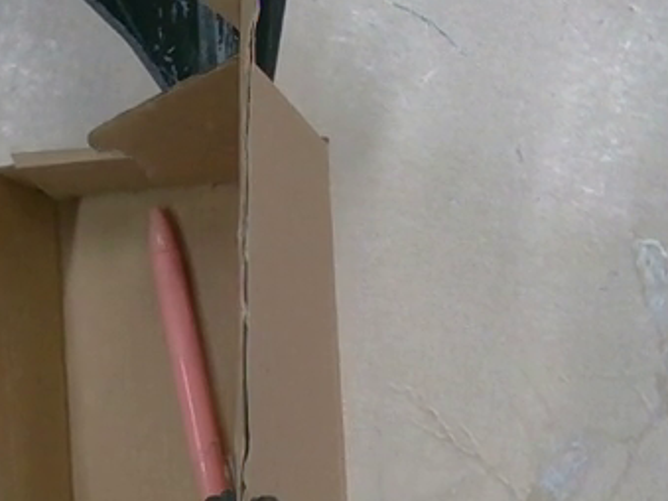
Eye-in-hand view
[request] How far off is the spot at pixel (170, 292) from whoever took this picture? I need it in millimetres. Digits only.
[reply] 294
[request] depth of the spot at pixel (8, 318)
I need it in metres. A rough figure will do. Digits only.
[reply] 0.28
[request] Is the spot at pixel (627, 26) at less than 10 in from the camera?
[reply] No
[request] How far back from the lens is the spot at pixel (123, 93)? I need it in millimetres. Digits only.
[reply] 316
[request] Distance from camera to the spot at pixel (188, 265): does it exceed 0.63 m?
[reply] No
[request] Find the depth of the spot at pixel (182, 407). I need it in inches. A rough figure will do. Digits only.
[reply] 11
